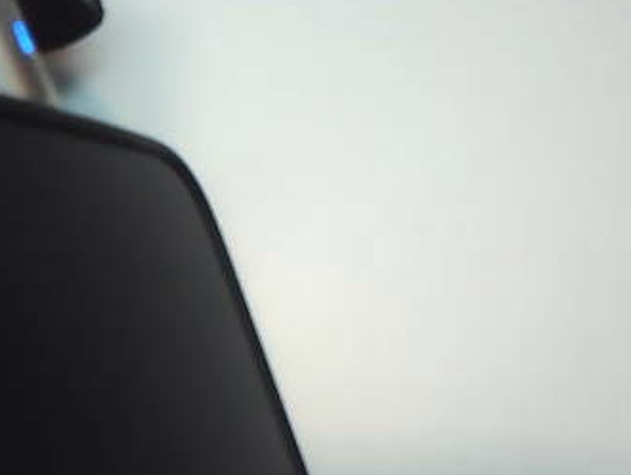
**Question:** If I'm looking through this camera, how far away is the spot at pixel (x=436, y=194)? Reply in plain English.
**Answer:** Looking through the camera, the spot at pixel (x=436, y=194) is about 17 centimetres away.

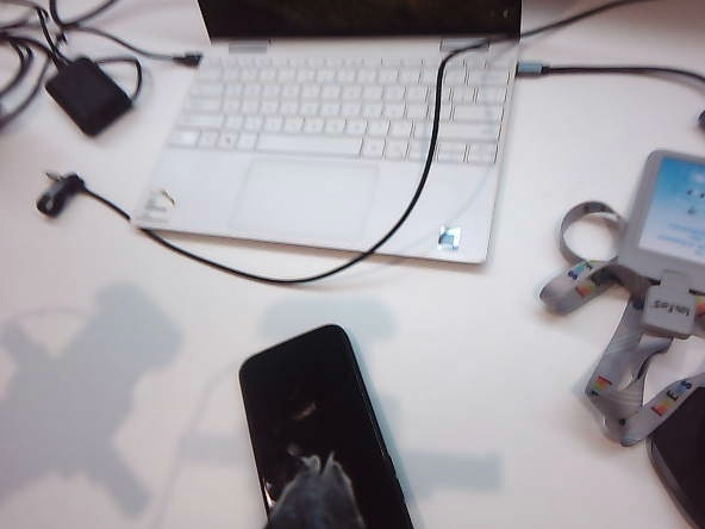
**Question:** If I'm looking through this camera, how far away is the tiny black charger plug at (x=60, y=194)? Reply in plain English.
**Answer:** Looking through the camera, the tiny black charger plug at (x=60, y=194) is about 50 centimetres away.

